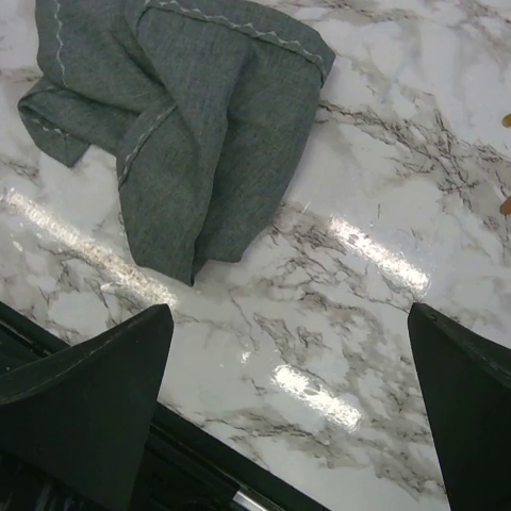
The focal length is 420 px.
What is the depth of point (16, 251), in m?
0.374
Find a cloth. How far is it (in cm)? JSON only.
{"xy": [197, 91], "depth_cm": 30.9}
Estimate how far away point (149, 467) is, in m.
0.373
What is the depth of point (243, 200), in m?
0.350
